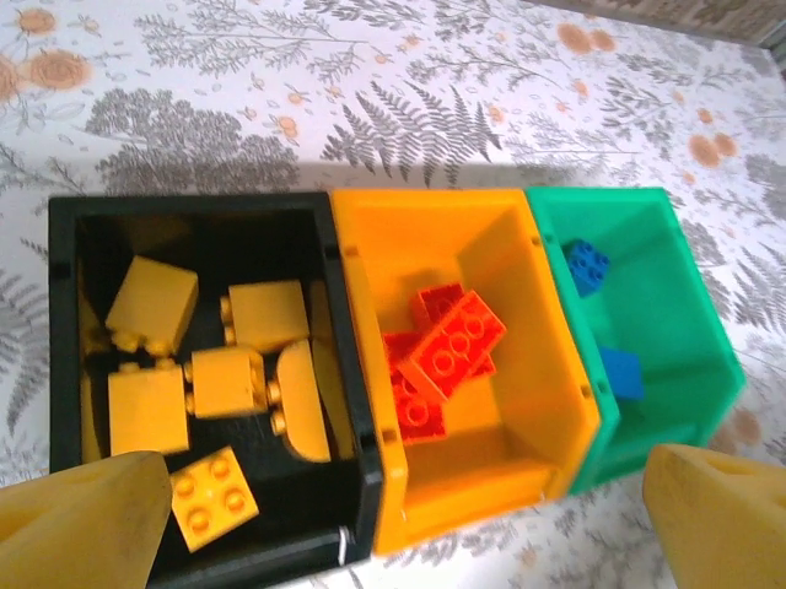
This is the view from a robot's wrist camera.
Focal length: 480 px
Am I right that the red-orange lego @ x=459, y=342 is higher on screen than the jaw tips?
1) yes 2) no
1
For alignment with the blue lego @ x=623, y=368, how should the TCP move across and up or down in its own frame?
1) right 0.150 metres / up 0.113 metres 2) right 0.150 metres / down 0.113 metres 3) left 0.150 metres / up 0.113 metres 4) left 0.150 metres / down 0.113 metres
2
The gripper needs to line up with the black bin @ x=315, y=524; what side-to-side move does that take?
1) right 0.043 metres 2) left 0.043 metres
2
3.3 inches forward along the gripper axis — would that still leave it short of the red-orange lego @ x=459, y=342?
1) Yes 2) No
1
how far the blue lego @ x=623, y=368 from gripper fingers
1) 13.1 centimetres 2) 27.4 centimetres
2
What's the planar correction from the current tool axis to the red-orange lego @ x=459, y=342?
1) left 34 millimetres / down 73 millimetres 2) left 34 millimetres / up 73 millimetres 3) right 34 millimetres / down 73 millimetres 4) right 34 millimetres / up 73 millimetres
3
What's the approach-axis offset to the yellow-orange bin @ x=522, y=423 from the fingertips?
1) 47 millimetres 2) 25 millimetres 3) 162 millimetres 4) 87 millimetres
3
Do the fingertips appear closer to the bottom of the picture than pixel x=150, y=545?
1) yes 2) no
2
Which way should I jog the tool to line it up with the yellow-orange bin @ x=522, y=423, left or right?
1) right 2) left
1
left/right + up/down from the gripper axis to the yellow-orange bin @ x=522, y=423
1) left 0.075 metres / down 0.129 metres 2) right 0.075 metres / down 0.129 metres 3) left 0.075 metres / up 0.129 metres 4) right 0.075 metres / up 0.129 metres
2
